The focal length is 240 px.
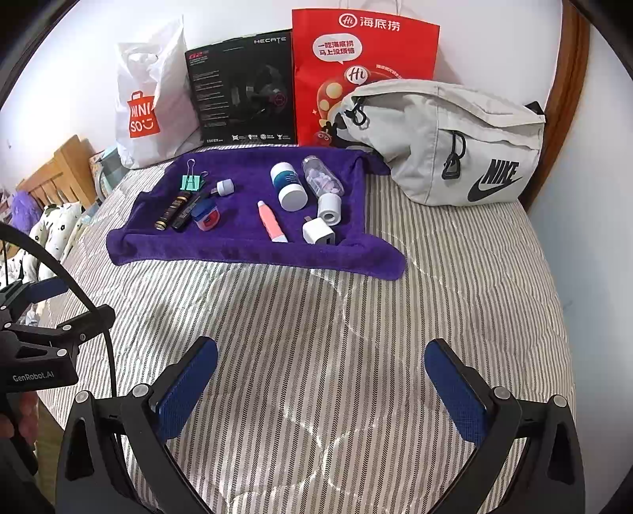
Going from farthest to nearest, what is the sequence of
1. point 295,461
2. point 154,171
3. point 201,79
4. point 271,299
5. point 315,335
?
point 154,171
point 201,79
point 271,299
point 315,335
point 295,461

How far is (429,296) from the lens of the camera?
25.2 centimetres

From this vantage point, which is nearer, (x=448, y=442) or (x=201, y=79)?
(x=448, y=442)

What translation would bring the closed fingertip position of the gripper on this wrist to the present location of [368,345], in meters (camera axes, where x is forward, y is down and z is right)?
(0.094, 0.037, 0.044)

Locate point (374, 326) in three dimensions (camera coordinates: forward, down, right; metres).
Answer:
(0.235, 0.057, 0.052)

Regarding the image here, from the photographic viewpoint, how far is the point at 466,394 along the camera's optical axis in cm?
6.8

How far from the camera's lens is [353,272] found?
266 millimetres

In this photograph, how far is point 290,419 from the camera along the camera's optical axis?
183 millimetres

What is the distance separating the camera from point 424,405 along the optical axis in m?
0.186

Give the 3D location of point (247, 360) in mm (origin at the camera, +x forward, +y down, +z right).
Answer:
(213, 87, -71)

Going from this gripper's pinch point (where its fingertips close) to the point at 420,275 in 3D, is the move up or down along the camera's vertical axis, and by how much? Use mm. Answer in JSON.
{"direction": "up", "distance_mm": 29}

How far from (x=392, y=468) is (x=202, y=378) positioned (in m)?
0.183

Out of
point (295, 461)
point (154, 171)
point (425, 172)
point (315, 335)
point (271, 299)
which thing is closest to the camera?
point (295, 461)

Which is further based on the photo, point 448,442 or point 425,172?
point 425,172

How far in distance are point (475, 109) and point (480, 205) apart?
171mm

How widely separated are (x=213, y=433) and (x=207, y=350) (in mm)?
144

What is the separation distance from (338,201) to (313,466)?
0.290 metres

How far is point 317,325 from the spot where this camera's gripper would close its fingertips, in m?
0.108

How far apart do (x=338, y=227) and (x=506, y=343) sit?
254mm

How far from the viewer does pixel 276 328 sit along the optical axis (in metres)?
0.233

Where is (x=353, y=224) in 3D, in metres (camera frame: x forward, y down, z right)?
(0.271, -0.050, 0.037)

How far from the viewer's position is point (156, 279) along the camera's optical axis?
10.43 inches

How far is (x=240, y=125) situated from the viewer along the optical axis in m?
0.406

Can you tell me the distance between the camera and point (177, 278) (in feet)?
0.872

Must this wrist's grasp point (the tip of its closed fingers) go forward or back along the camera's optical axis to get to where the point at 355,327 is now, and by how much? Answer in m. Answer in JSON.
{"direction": "forward", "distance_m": 0.105}

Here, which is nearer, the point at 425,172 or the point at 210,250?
the point at 210,250

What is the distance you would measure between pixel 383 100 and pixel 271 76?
20.7cm
